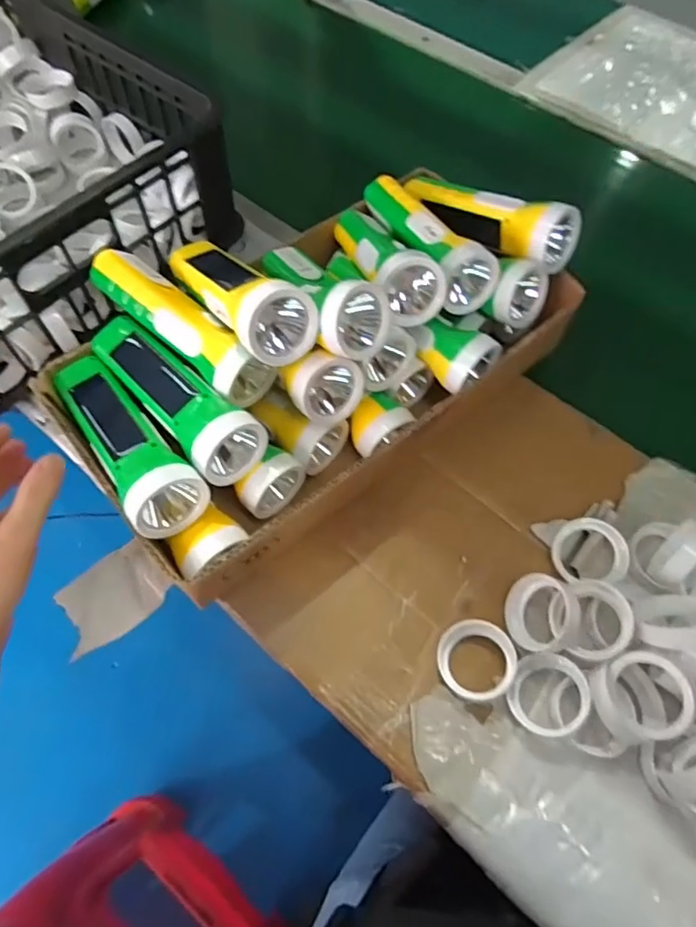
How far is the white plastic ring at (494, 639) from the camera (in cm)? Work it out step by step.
Edges: (477, 619), (477, 704)
Real size: about 6.1 cm
Size in pixels = 704 - 619 = 85 px
Focal length: about 560 px
Distance = focal length * real size / size in pixels = 560 * 6.1 / 85 = 40.2 cm
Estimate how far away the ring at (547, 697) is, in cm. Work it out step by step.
Edges: (505, 696), (591, 696)
Real size: about 5.9 cm
Size in pixels = 591 - 505 = 86 px
Distance = focal length * real size / size in pixels = 560 * 5.9 / 86 = 38.4 cm
